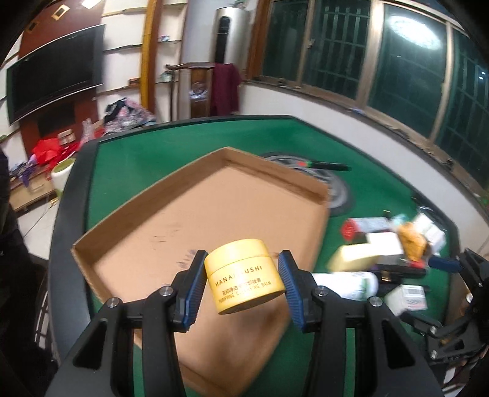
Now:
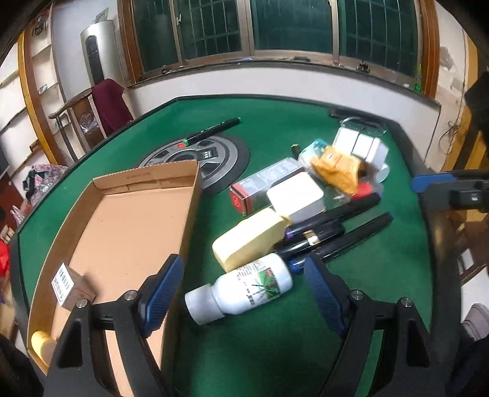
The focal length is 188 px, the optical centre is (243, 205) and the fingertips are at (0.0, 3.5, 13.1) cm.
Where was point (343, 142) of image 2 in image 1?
[420, 224]
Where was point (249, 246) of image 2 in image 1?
[360, 261]
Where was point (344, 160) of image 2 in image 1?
[418, 236]
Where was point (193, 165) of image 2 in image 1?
[325, 188]
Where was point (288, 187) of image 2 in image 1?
[383, 237]
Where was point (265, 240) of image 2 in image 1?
[365, 263]
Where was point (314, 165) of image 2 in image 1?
[399, 231]
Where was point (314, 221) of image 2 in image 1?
[388, 267]
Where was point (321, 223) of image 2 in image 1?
[392, 270]
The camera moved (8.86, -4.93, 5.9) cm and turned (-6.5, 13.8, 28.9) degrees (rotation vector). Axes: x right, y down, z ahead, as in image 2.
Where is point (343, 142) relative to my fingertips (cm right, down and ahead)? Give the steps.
In image 1: (420, 224)
Lens distortion: too large to triangulate
Depth by eye ≈ 23.2 cm
Right of the camera ≈ 14.3 cm
Down from the camera ≈ -9.1 cm
From the fingertips = (right, down, depth) − fingertips = (14.3, -9.1, 23.2) − (0.0, 3.5, 13.1) = (14.3, -12.6, 10.1) cm
Between the fingers? no
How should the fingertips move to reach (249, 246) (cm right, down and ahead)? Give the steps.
In image 1: (360, 261)
Lens distortion: too large to triangulate
Depth by eye ≈ 14.0 cm
Right of the camera = (x − centre x) × depth / focal length = (249 − 243) × 14.0 / 188 = 0.4 cm
Down from the camera = (y − centre y) × depth / focal length = (246 − 205) × 14.0 / 188 = 3.1 cm
From the fingertips = (right, down, depth) − fingertips = (0.4, 3.1, 14.0) − (0.0, 3.5, 13.1) = (0.4, -0.4, 0.9) cm
Between the fingers? maybe
